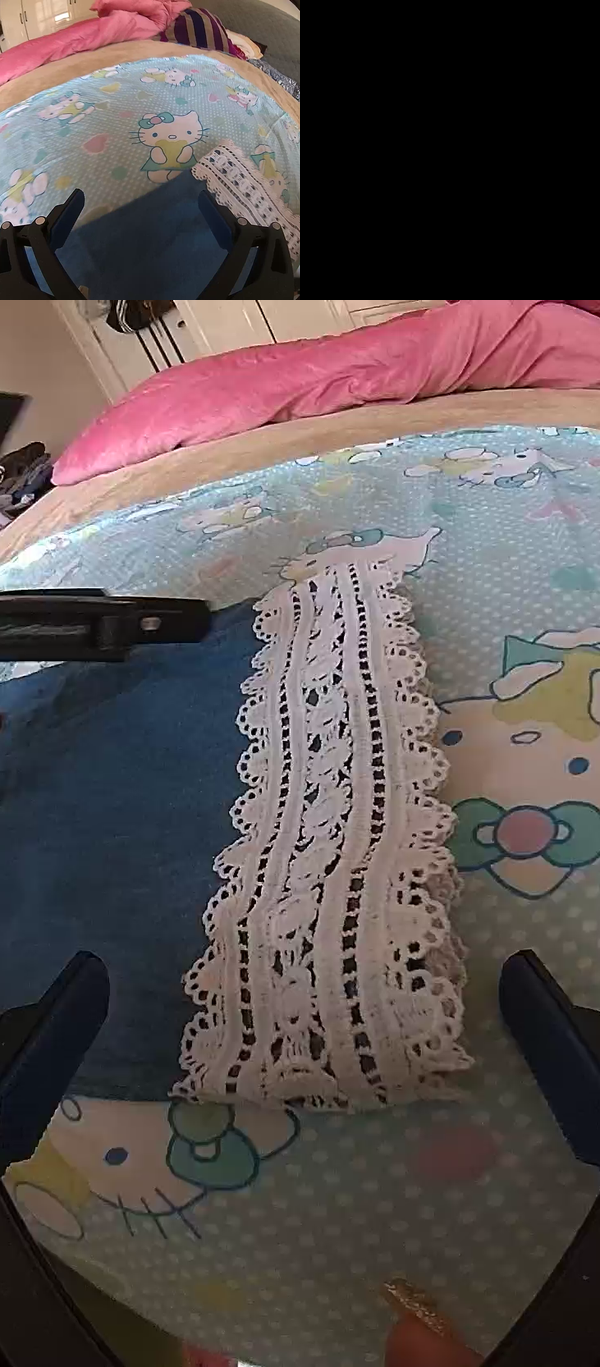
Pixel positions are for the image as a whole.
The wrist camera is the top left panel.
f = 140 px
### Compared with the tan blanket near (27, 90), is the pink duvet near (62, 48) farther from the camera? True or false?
true

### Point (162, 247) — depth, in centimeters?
Depth: 10.5 cm.

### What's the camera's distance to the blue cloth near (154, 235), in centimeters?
It's 11.2 cm away.

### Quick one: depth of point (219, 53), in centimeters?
I'd estimate 50.3 cm.

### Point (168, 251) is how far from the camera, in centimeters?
It's about 10.4 cm away.

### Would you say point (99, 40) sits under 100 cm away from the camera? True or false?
true

